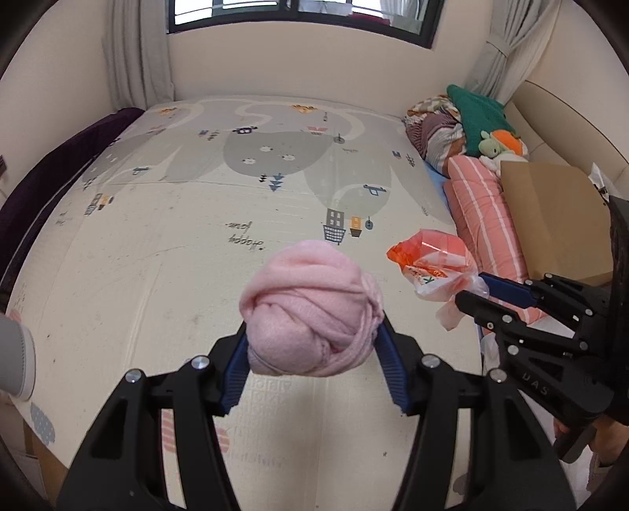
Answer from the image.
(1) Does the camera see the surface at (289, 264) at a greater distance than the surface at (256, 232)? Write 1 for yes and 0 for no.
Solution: 0
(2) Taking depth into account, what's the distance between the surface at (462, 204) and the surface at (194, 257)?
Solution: I'd say 76 centimeters.
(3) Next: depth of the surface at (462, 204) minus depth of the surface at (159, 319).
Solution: 21 centimeters behind.
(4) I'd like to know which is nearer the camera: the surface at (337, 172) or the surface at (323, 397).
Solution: Looks like the surface at (323, 397).
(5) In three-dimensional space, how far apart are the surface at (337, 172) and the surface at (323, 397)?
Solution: About 64 centimeters.
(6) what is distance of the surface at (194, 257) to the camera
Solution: The surface at (194, 257) sits about 51 centimeters away.
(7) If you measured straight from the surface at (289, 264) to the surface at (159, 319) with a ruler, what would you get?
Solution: roughly 46 centimeters
